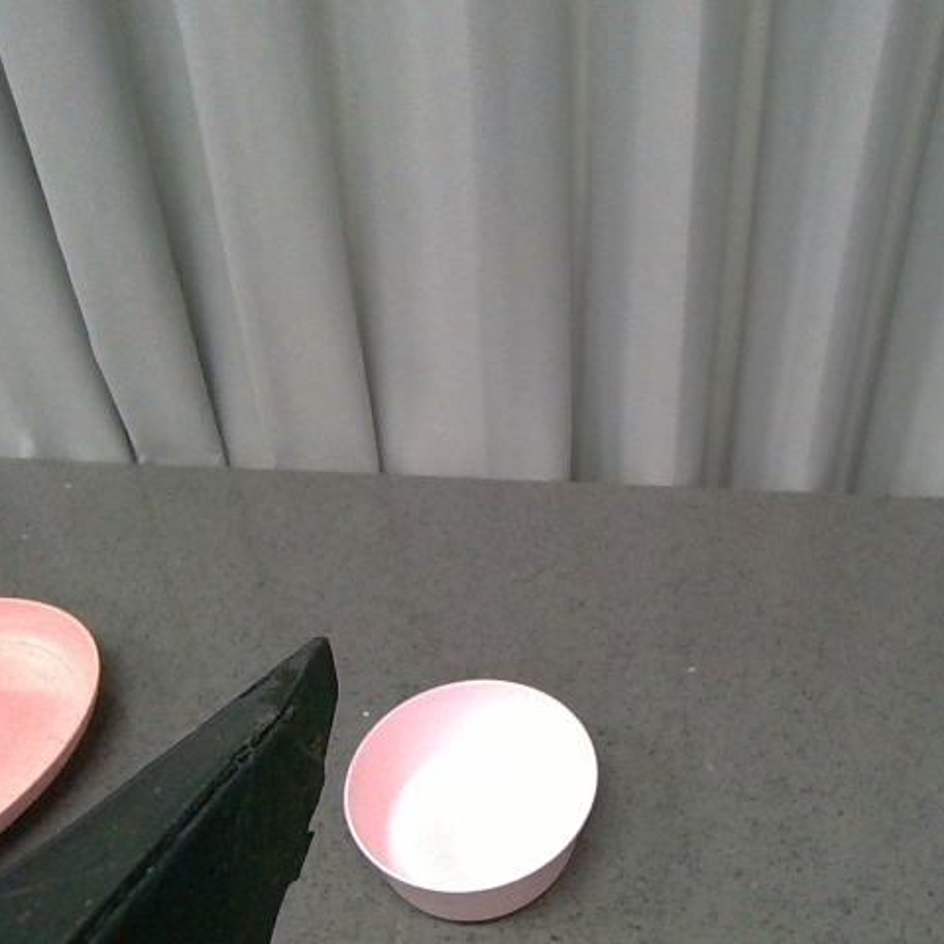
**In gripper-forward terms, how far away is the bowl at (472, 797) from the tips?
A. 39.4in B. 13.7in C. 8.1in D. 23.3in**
C. 8.1in

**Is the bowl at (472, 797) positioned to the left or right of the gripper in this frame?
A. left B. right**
A. left

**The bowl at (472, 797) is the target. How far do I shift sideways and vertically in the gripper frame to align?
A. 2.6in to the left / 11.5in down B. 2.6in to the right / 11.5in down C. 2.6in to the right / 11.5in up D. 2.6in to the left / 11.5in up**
A. 2.6in to the left / 11.5in down

